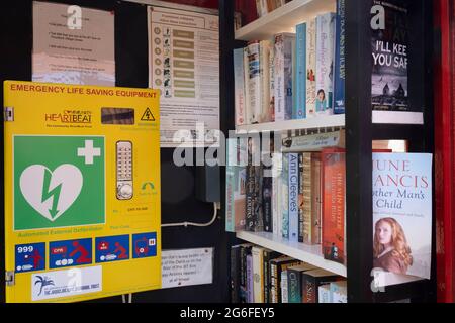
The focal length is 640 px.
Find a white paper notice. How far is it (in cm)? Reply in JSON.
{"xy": [185, 75], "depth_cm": 148.6}
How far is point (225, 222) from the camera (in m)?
1.39
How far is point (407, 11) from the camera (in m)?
1.07
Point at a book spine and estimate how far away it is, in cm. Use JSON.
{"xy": [334, 206], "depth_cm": 110.2}
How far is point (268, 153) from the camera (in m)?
1.33
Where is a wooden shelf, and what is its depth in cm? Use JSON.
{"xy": [293, 250], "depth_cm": 118.7}
